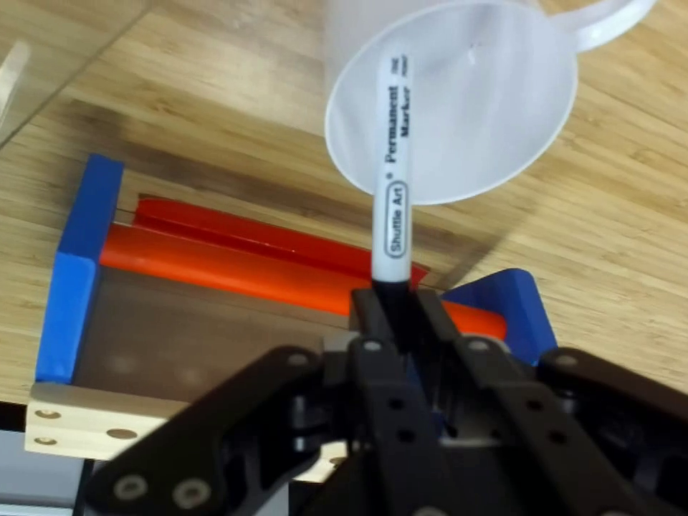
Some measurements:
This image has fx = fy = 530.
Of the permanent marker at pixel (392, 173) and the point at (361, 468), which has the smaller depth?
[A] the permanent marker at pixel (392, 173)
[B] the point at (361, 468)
[B] the point at (361, 468)
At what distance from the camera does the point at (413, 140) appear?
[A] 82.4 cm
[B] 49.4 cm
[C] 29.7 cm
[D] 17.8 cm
[D] 17.8 cm
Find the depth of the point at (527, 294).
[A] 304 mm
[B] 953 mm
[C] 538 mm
[A] 304 mm
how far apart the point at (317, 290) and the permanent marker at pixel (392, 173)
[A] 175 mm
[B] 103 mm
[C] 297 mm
[B] 103 mm
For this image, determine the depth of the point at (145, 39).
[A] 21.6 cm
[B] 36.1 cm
[A] 21.6 cm
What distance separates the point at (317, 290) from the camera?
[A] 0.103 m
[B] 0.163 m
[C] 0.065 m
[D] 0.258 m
[D] 0.258 m
